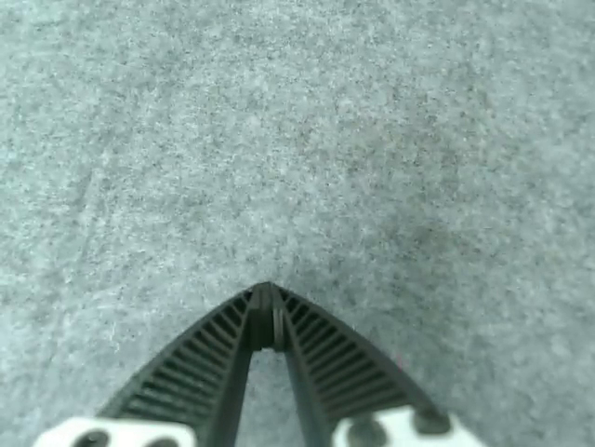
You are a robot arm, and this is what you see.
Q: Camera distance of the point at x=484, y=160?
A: About 178 millimeters
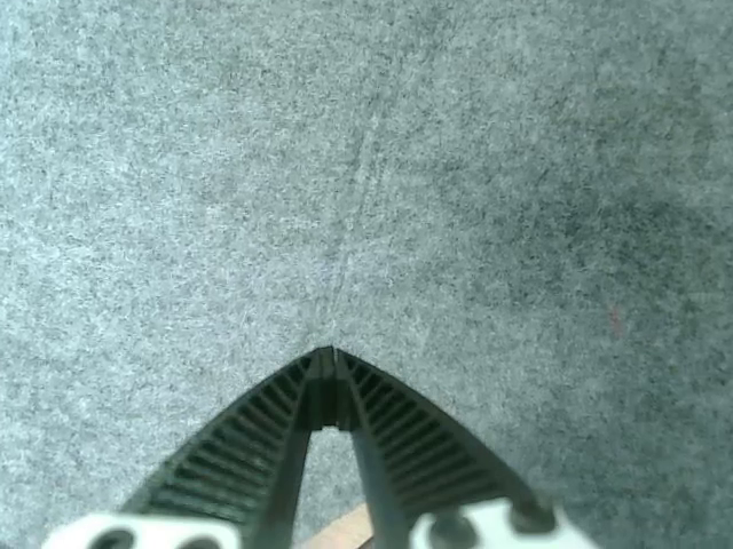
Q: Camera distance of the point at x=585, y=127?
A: About 225 millimeters
